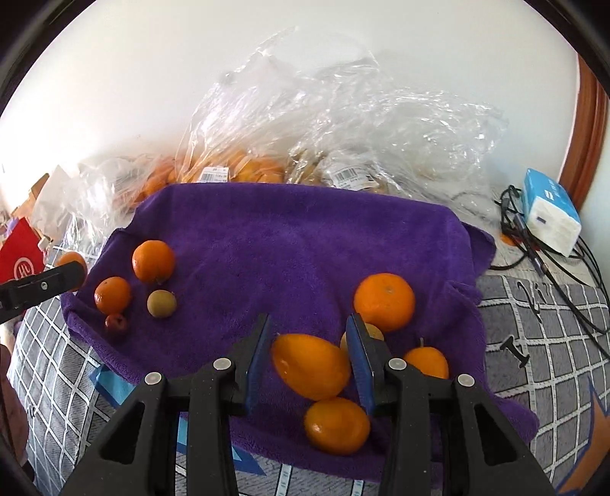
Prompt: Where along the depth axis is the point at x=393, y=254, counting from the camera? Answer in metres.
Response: ~0.192 metres

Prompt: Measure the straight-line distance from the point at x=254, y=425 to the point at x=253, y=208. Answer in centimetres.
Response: ~19.5 centimetres

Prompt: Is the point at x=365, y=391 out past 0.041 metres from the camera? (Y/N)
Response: Y

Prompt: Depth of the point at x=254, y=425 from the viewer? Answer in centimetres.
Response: ~11.1 centimetres

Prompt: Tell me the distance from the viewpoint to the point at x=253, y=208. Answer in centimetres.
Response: ~23.4 centimetres

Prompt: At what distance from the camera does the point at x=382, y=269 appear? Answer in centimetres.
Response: ~18.3 centimetres

